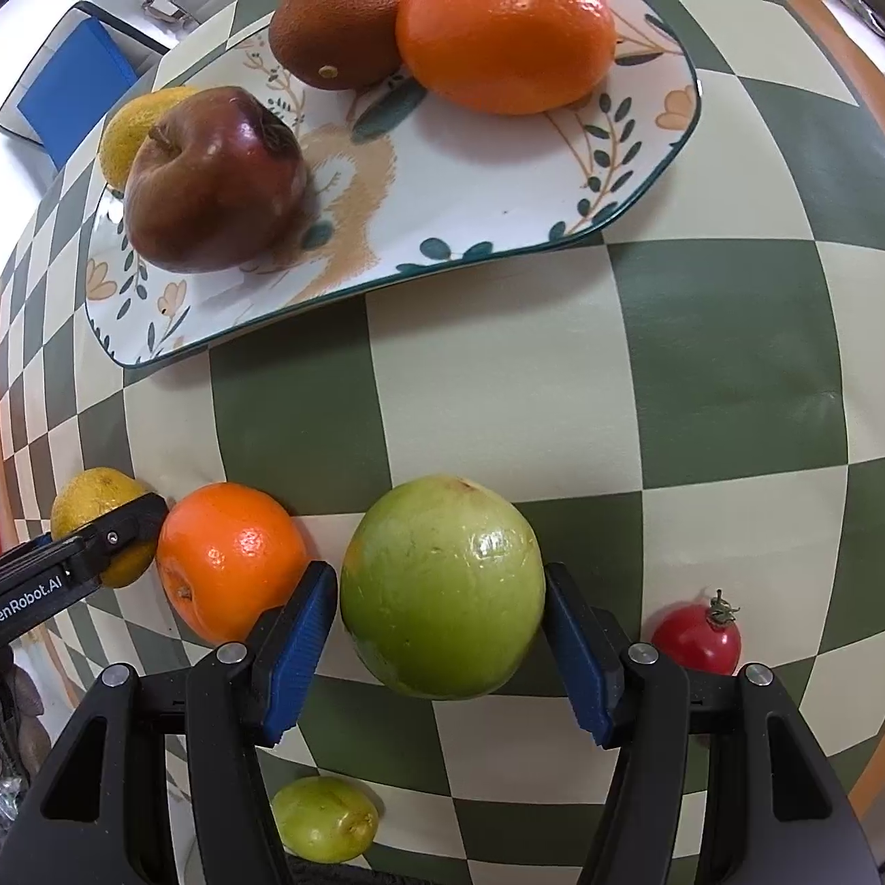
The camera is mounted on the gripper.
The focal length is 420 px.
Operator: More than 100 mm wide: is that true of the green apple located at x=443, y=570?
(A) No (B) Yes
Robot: A
